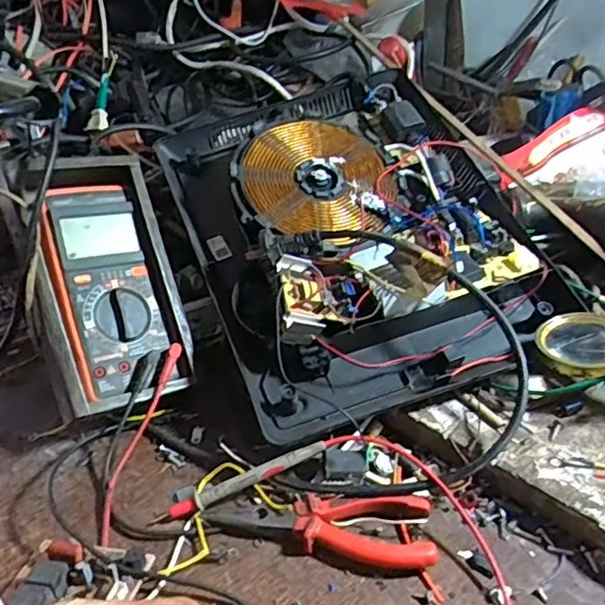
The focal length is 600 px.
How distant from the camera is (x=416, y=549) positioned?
373 millimetres

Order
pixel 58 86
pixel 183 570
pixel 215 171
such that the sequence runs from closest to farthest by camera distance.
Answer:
pixel 183 570 < pixel 215 171 < pixel 58 86

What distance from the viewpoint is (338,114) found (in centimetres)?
68.5

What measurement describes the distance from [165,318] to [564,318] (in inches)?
12.71

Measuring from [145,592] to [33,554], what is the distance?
0.083 metres

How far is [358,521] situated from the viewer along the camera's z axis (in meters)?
0.398

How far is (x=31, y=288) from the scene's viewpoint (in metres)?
0.447

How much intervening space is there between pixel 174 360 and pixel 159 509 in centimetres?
11.5

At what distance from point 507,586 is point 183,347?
0.288 m

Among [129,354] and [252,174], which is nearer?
[129,354]

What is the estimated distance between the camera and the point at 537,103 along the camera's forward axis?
804 mm

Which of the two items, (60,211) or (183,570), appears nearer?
(183,570)

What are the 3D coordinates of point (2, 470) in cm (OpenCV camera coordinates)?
(-22.3, 12.5, 44.6)

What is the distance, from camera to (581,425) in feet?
1.464

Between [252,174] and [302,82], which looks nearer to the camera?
[252,174]

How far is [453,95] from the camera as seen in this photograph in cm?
86.4

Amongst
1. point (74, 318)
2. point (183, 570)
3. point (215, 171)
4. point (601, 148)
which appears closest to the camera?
point (183, 570)

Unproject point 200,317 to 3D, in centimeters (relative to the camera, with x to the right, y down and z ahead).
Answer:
(-9.9, 1.4, 58.1)

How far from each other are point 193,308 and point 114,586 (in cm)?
28.3

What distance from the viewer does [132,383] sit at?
1.539 ft

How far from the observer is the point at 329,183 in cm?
56.0

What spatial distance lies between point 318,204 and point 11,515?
347 mm

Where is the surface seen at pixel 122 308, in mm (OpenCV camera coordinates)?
(-145, 5, 483)
